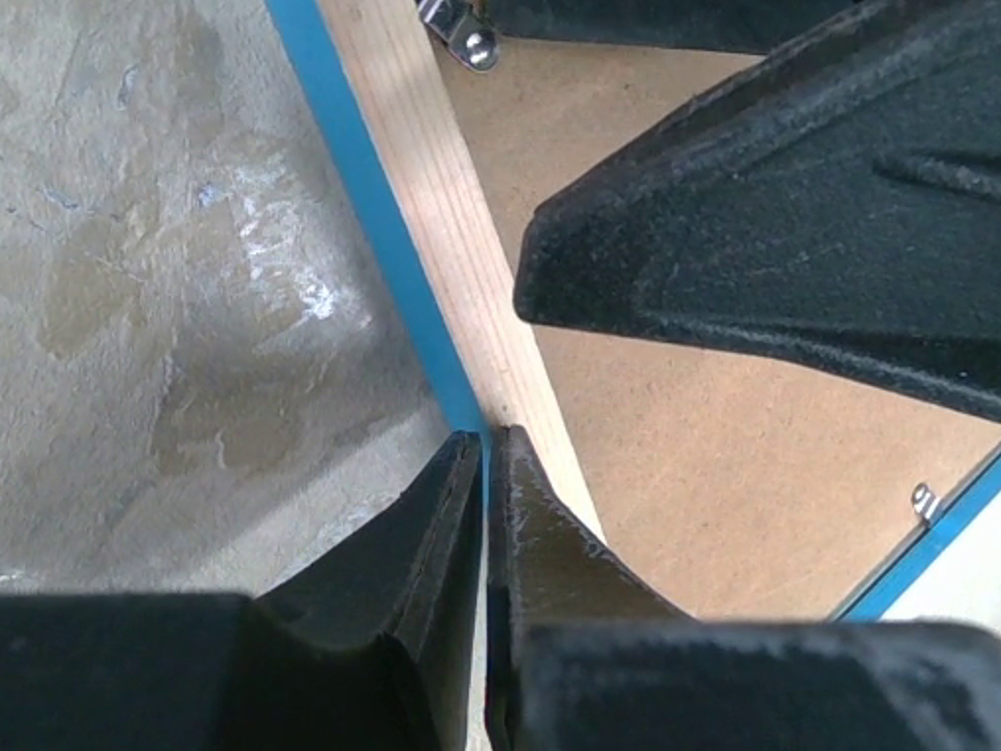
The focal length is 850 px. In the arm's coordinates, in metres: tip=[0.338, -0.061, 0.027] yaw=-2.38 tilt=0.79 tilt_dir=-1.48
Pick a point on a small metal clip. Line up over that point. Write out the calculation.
Small metal clip: at (448, 14)
Spot straight below the gripper: (444, 416)
Offset right in the image ≈ -0.002 m
Offset up in the image ≈ 0.071 m
Image right, in the arm's axes = (cos(yaw), sin(yaw)) = (cos(-2.38), sin(-2.38)) = (-0.724, -0.690)
Image up, in the arm's axes = (-sin(yaw), cos(yaw)) = (0.690, -0.724)
Move = offset right · image right + offset up · image up = -0.002 · (-0.724, -0.690) + 0.071 · (0.690, -0.724) = (0.050, -0.050) m
Target = tip + move = (0.338, -0.061) + (0.050, -0.050) = (0.388, -0.111) m
Distance to move = √(0.050² + (-0.050)²) = 0.071 m
Lined up before moving (within 0.02 m)? 0.071 ≥ 0.02, so no
